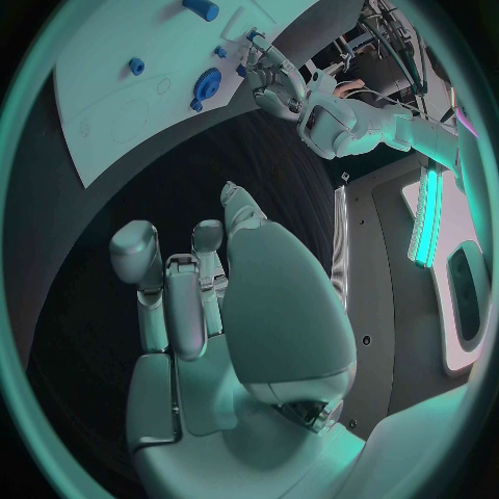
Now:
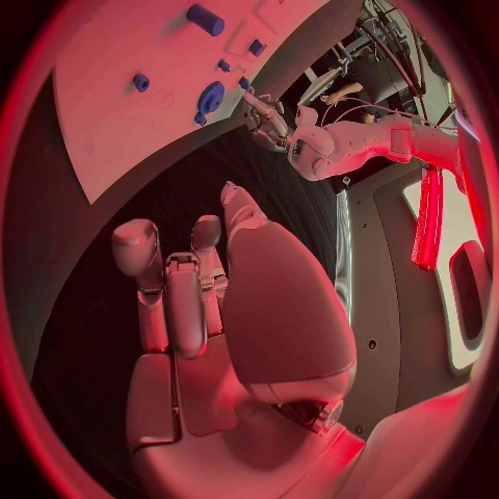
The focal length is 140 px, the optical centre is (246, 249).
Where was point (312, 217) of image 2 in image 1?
[310, 212]
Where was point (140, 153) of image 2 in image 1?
[135, 137]
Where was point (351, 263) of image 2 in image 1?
[348, 261]
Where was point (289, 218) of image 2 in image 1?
[287, 212]
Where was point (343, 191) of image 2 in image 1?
[342, 187]
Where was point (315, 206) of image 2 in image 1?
[313, 201]
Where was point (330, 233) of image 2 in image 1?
[327, 229]
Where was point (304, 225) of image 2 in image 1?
[301, 219]
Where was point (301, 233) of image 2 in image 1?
[299, 227]
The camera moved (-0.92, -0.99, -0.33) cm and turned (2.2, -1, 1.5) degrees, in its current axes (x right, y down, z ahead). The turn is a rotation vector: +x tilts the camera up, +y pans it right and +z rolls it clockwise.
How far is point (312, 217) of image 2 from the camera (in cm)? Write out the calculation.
In image 1: (310, 212)
Lens distortion: too large to triangulate
Depth ≈ 158.0 cm
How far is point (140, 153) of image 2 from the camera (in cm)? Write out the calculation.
In image 1: (135, 137)
Lens distortion: too large to triangulate
Depth ≈ 17.7 cm
